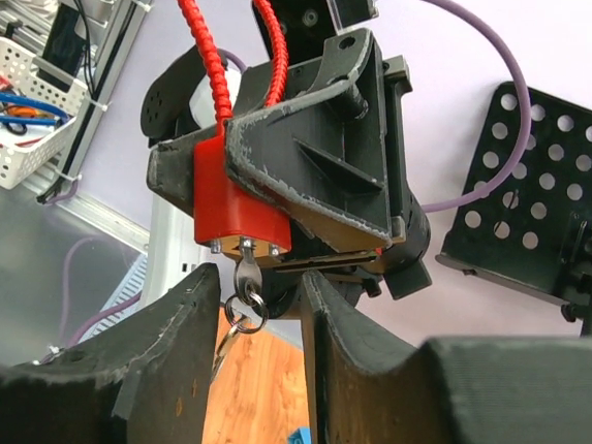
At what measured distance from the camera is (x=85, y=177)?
70.2cm

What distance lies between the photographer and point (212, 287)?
126 millimetres

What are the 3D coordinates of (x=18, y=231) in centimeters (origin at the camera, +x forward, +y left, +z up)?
(59.8, 38.8, -1.4)

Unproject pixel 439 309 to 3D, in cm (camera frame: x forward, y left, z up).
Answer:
(78.7, -25.1, -15.3)

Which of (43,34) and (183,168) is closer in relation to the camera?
(183,168)

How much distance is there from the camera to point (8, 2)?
1.044 m

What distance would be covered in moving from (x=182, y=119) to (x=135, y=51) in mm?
248

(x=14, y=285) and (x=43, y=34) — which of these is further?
(x=43, y=34)

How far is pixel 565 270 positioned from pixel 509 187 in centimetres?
13.6

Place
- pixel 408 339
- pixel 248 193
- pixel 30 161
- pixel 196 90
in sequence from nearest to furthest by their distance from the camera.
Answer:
pixel 248 193 → pixel 196 90 → pixel 30 161 → pixel 408 339

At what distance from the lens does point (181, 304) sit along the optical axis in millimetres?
105

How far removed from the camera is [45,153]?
26.31 inches

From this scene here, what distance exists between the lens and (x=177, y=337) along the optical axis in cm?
8.7

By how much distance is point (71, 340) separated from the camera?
20.78 inches

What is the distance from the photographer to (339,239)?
0.506ft

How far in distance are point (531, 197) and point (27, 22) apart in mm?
1139

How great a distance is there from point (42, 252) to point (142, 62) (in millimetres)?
300

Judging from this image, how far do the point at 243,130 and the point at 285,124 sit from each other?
0.084 ft

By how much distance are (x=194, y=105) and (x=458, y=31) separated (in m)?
0.376

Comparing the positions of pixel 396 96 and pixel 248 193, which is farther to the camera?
pixel 396 96

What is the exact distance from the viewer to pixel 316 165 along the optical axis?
0.153m

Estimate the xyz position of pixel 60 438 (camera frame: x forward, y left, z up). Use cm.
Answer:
(4.7, 2.6, -2.4)

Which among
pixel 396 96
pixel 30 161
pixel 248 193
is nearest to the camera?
pixel 248 193
